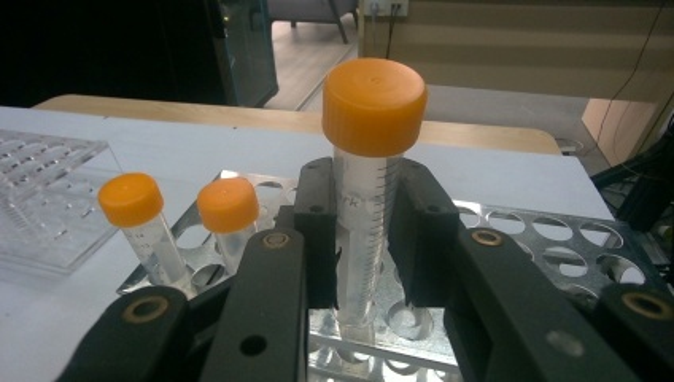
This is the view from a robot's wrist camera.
Query: Would rotating the camera to the right push the orange-capped tube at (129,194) further from the centre of view?
Result: Yes
Query: Suppose a half-photo thumbnail must exclude the orange-capped tube. Which half, left or right, should it show?
Result: Right
Query: Suppose I mirror this picture across its vertical axis. Would the orange screw cap at (228,206) then appear on the right or left?
Result: Right
